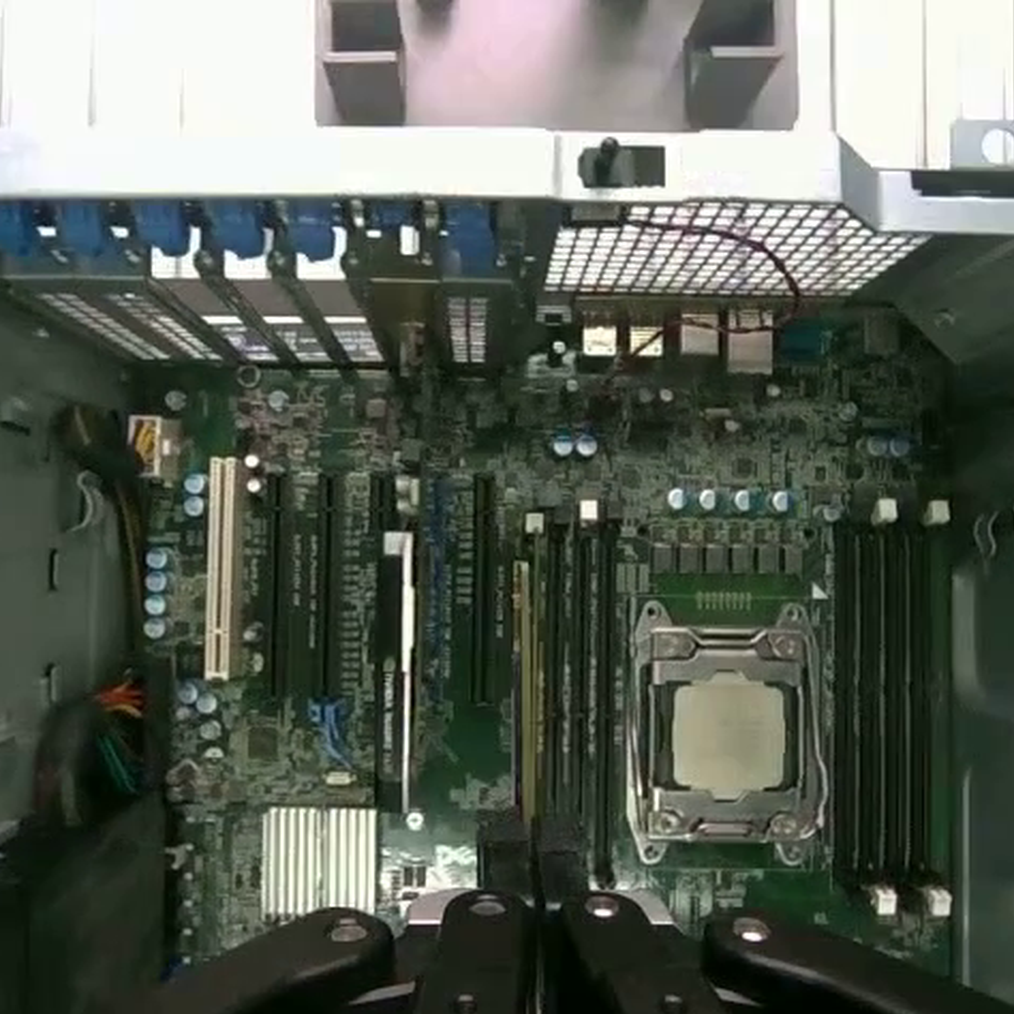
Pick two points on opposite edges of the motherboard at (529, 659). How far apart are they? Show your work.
Actual span ≈ 30.7 cm
Endpoints: (168, 677), (944, 640)
Span in the image = sqrt((944 - 168)^2 + (677 - 640)^2) = 777 px
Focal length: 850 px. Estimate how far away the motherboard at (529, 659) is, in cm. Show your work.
Distance = focal length * actual span / span in the image = 850 * 30.7 / 777 = 33.6 cm
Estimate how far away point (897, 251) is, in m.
0.262
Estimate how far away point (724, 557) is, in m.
0.332
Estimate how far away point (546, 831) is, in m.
0.154
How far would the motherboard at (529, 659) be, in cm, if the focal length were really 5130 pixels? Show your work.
Distance = focal length * actual span / span in the image = 5130 * 30.7 / 777 = 202.7 cm
